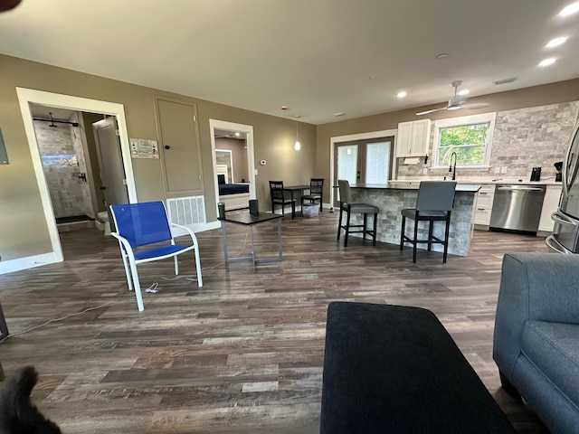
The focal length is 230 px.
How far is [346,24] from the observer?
232 centimetres

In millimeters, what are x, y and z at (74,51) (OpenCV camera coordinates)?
(-2537, -1950, 2746)

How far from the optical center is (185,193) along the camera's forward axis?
4570 mm

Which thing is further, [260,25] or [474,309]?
[260,25]

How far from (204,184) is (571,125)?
6.53 metres

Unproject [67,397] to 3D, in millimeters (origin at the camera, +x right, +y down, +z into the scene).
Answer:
(-1197, 972, 1253)

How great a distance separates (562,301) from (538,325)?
0.17m

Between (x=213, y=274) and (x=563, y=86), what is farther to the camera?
(x=563, y=86)

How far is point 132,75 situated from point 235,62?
1.64m

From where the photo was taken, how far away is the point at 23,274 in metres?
2.89

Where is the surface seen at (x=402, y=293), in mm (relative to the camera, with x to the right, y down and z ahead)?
(1084, 736, 2238)

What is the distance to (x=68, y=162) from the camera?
5.66 metres

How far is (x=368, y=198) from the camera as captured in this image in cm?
408

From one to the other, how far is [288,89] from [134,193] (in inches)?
126

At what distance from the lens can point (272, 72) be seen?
11.2ft

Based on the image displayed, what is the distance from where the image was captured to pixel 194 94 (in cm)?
430

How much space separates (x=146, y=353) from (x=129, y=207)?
1.48 metres

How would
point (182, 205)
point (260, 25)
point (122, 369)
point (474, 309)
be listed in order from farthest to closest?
1. point (182, 205)
2. point (260, 25)
3. point (474, 309)
4. point (122, 369)

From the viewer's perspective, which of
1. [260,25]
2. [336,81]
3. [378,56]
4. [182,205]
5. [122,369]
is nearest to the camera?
[122,369]

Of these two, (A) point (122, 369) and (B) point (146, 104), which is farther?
(B) point (146, 104)

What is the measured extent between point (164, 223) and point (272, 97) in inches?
130

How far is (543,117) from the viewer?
4035 mm

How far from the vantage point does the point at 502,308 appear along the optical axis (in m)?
1.17
